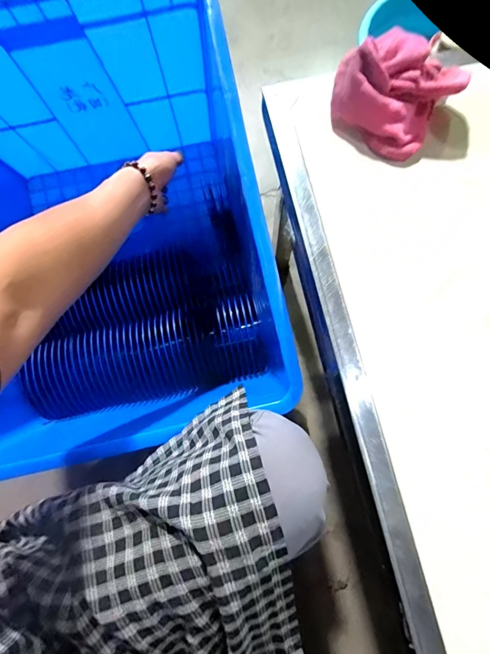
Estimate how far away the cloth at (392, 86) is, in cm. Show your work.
Edge pixels: (428, 40), (354, 139)
True size: about 13.6 cm
Apparent size = sqrt((428 - 354)^2 + (139 - 40)^2) = 124 px
Focal length: about 340 px
Depth = focal length * true size / apparent size = 340 * 13.6 / 124 = 37.3 cm
